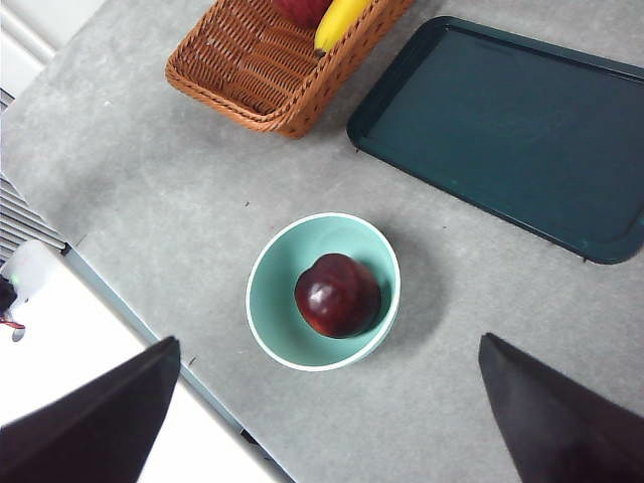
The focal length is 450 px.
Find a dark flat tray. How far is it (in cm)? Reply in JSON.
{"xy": [514, 121], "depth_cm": 38.7}
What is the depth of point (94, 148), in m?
0.575
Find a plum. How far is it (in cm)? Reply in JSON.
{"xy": [338, 296], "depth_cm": 32.0}
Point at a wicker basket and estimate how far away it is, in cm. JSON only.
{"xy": [252, 81], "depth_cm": 51.5}
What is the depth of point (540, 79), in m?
0.394
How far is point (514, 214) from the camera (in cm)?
35.2
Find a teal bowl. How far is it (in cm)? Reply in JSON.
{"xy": [269, 315], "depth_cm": 36.7}
